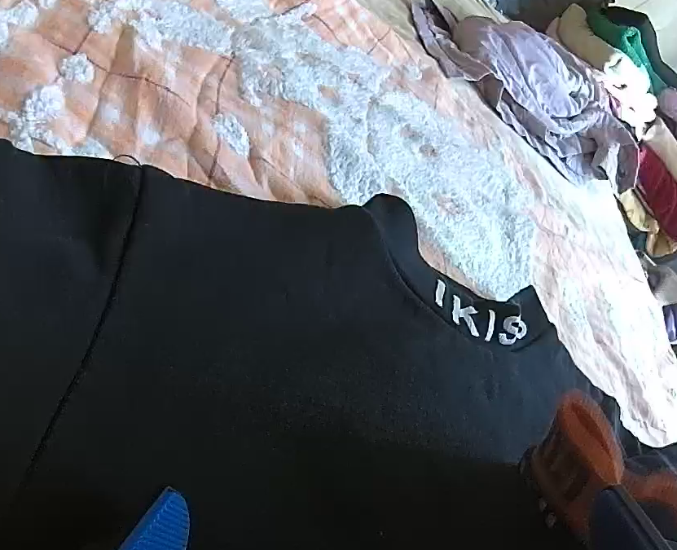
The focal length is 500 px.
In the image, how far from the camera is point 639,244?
63.62 inches

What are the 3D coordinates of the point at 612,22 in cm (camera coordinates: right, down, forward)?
(95.6, -97.8, 148.1)

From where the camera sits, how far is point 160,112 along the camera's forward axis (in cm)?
20.0

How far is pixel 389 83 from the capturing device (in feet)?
1.29

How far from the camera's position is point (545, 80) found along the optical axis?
2.236 ft

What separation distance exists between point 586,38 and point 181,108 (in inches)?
70.27

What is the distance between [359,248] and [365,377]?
5.7cm

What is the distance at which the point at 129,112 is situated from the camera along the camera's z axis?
18.9 cm

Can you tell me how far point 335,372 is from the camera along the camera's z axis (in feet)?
0.56

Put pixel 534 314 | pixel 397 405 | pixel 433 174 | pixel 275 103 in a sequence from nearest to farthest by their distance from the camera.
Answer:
pixel 397 405, pixel 275 103, pixel 534 314, pixel 433 174

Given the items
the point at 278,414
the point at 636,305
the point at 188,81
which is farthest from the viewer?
the point at 636,305

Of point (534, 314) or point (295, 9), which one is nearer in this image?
point (534, 314)

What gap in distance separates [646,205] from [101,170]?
6.147ft

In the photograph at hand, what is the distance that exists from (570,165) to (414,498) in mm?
727

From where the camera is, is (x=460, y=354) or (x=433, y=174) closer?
(x=460, y=354)

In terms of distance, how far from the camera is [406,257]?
23.2 cm

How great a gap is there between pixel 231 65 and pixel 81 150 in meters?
0.12

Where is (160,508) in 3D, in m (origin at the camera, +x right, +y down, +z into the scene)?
(-0.037, 0.046, 0.089)

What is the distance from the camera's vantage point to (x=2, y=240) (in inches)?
4.21

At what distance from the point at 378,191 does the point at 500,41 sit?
0.50 meters

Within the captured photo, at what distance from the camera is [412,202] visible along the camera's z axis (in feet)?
1.00

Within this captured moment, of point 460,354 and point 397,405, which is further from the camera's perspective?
point 460,354

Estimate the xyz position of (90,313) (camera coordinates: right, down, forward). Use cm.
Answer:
(-6.5, 0.8, 12.1)
